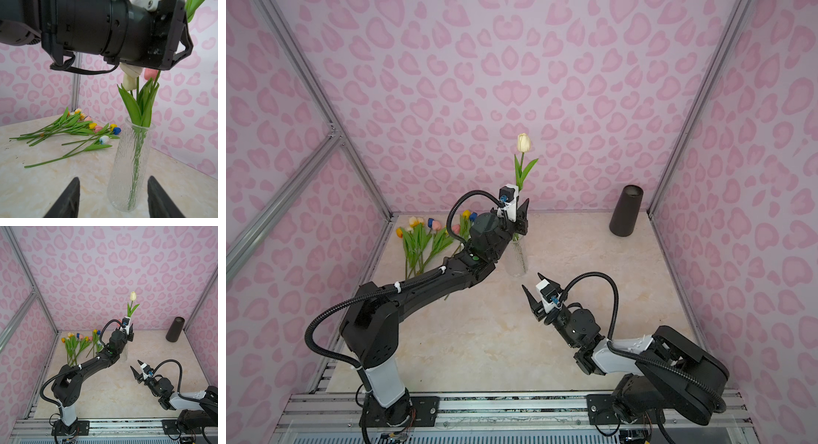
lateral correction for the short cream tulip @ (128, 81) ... Right
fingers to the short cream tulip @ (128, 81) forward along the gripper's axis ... 192 millimeters
